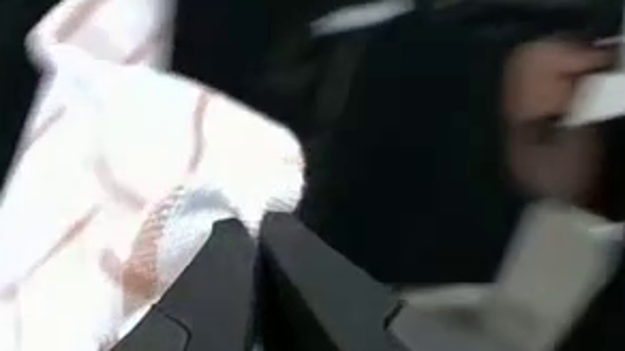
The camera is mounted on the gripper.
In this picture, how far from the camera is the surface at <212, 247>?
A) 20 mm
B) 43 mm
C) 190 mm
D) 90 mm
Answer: D
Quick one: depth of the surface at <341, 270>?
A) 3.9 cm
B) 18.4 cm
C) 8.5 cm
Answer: C
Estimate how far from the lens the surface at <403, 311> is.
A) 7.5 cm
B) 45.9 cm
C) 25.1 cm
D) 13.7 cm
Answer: A
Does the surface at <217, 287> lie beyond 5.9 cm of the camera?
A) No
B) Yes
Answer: B
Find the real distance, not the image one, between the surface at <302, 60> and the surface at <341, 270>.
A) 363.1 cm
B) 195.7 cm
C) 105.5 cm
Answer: C
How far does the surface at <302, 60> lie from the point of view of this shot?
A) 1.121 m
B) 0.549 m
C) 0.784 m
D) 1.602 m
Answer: A
